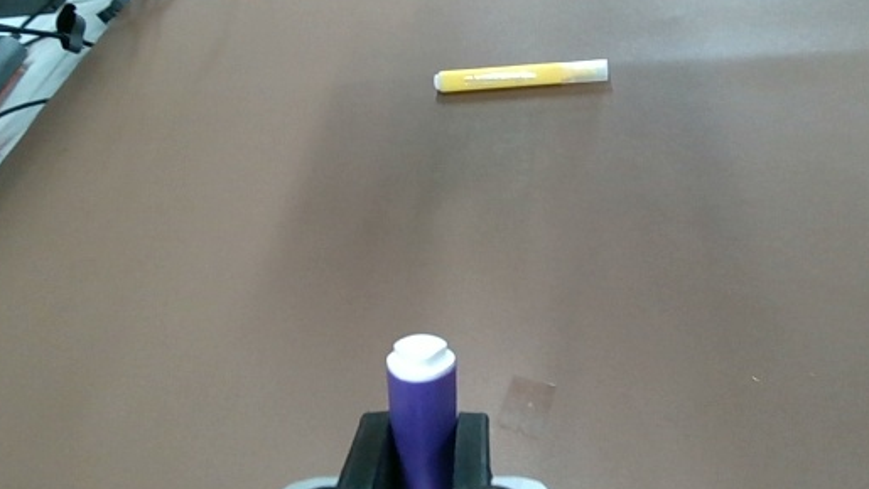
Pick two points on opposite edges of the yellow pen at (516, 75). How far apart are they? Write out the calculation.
Real span ≈ 13.4 cm
Endpoints: (434, 82), (607, 69)
Apparent span = √((607 − 434)² + (82 − 69)²) = 173 px
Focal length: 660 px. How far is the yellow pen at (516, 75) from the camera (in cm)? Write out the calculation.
Distance = focal length × real span ÷ apparent span = 660 × 13.4 ÷ 173 = 51.1 cm
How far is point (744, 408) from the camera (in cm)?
32.0
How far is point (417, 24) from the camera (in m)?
0.594
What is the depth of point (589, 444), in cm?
32.1
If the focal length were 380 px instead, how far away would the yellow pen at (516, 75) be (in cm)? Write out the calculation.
Distance = focal length × real span ÷ apparent span = 380 × 13.4 ÷ 173 = 29.4 cm
